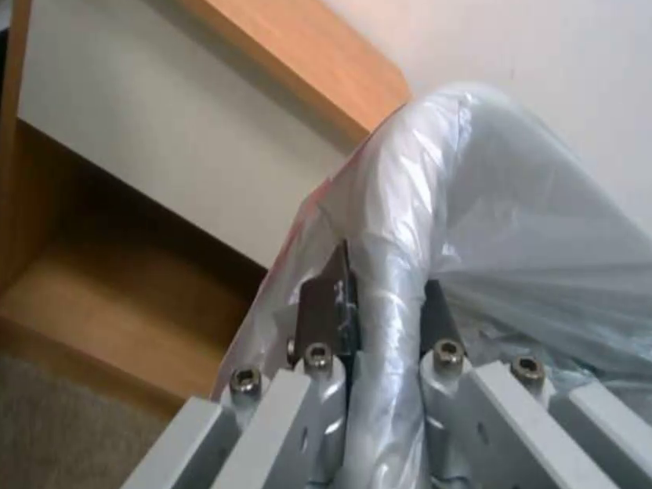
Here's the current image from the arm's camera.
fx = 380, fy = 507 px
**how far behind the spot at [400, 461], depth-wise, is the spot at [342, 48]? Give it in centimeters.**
38.7 centimetres.

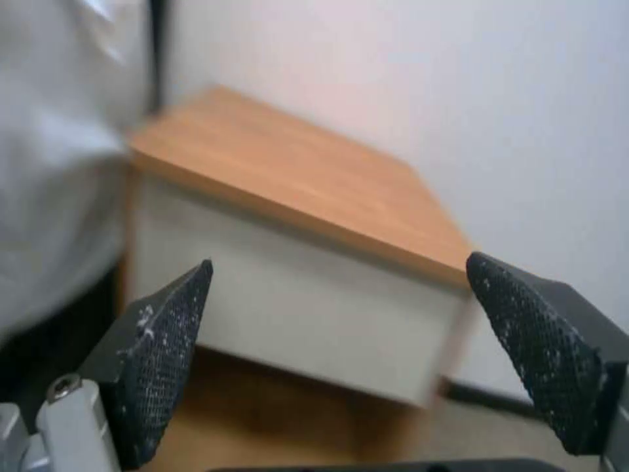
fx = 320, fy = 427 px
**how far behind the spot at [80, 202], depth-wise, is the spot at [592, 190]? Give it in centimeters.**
30.9 centimetres.

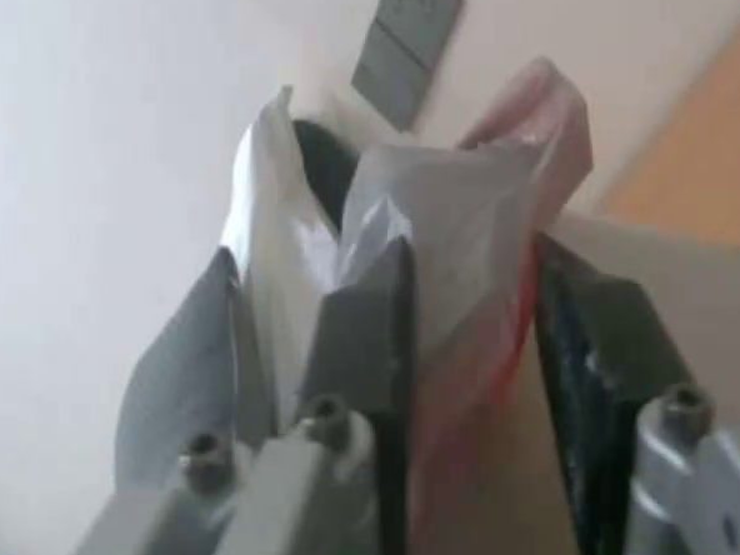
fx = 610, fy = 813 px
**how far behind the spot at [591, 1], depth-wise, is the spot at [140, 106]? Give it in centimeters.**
42.6 centimetres.

